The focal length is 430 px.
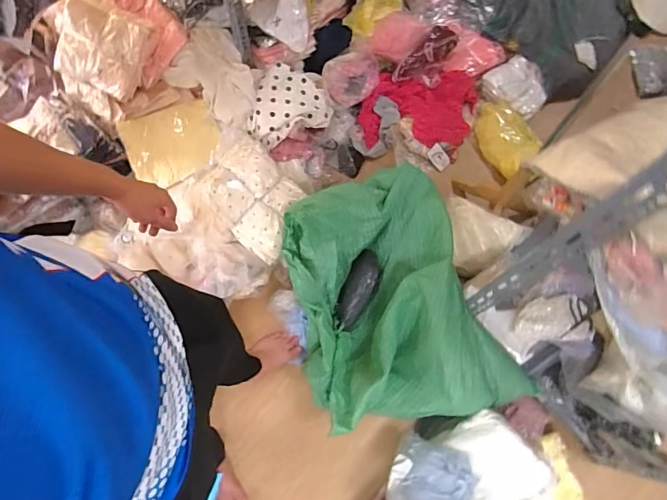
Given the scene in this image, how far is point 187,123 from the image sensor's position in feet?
4.63

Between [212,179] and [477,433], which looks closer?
[477,433]

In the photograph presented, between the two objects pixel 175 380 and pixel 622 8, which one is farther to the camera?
pixel 622 8

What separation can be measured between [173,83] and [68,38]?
0.31 meters

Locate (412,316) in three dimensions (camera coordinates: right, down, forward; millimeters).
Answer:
(217, 182, 1169)

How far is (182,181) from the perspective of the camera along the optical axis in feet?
4.45

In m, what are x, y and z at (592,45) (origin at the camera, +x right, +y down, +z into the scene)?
(0.944, -0.744, 1.562)

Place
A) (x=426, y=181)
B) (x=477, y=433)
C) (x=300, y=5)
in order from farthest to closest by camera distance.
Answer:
(x=300, y=5) → (x=426, y=181) → (x=477, y=433)

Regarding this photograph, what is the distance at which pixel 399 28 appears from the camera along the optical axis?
1.53 metres

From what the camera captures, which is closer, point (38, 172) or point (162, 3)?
point (38, 172)

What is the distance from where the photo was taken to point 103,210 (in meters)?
1.32

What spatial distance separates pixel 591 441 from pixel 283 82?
1.42 m

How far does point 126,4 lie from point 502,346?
1.56 metres

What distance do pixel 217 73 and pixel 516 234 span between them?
42.20 inches

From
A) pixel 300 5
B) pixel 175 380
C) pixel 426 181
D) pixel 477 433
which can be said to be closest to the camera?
pixel 175 380

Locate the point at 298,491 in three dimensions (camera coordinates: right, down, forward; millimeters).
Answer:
(-102, 699, 1239)

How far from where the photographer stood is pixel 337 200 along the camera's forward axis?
4.013 ft

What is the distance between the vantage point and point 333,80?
4.987 feet

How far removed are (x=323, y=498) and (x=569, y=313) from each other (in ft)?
2.86

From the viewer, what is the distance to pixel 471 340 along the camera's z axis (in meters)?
1.15

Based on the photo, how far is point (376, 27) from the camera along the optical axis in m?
1.56

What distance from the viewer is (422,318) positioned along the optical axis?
115.0cm

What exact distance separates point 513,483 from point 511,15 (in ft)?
5.17
